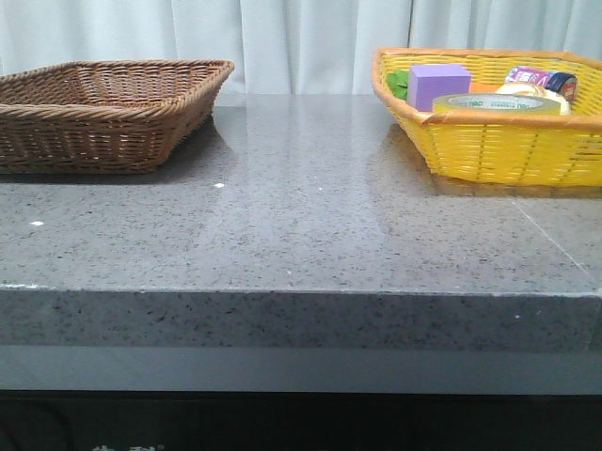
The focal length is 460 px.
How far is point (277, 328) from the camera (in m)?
0.259
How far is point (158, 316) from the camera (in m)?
0.258
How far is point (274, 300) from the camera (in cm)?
25.3
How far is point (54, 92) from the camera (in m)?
0.595
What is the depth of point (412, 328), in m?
0.257
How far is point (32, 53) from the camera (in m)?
0.818
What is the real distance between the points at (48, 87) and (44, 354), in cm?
42.1
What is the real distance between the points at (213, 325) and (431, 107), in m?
0.394
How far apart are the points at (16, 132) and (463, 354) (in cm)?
37.9
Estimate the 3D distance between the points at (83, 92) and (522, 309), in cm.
63.5
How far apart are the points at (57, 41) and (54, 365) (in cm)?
71.3
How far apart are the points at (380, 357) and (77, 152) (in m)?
0.301
